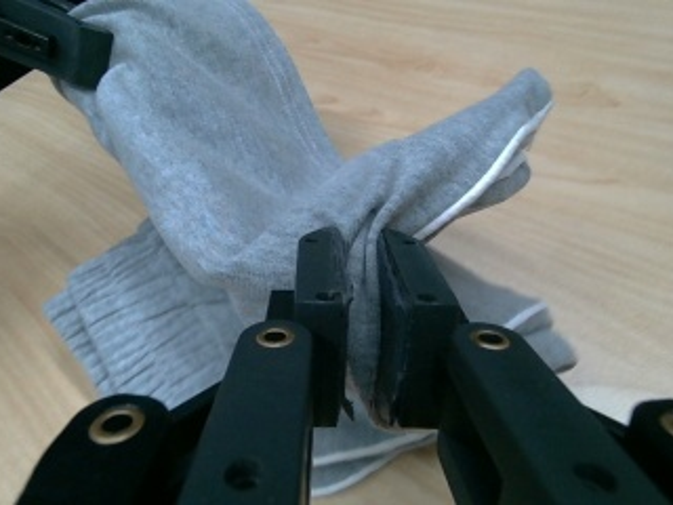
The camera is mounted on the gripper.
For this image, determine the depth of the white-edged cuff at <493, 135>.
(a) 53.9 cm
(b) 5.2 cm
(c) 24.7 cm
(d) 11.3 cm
d
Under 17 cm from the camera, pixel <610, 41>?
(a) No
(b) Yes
a
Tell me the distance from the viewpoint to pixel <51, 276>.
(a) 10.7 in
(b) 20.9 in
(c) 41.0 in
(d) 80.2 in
a
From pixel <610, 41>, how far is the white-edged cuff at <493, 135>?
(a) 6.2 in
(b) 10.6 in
b
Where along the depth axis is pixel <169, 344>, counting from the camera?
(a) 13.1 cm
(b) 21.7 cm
b
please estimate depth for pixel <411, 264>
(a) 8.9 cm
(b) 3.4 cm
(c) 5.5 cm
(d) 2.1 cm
a
